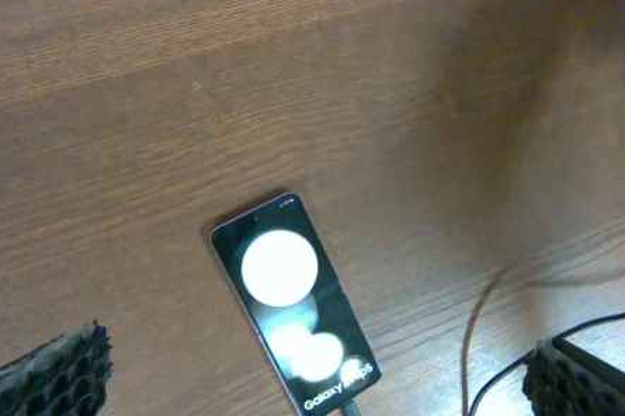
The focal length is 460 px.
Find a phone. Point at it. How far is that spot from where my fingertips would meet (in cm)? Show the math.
Where the fingertips would meet: pixel (323, 359), depth ≈ 9.5 cm
Phone: pixel (266, 243), depth ≈ 33.2 cm
Ahead = object depth − fingertip depth = 33.2 − 9.5 = 23.7 cm
Right of the fingertips ≈ -4.4 cm
Down from the fingertips ≈ 0.0 cm
Straight-line distance = √(ahead² + right² + down²) = √(23.7² + (-4.4)² + 0.0²) = 24.1 cm
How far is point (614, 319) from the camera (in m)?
0.429
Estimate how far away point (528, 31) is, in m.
0.406
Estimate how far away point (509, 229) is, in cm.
39.8
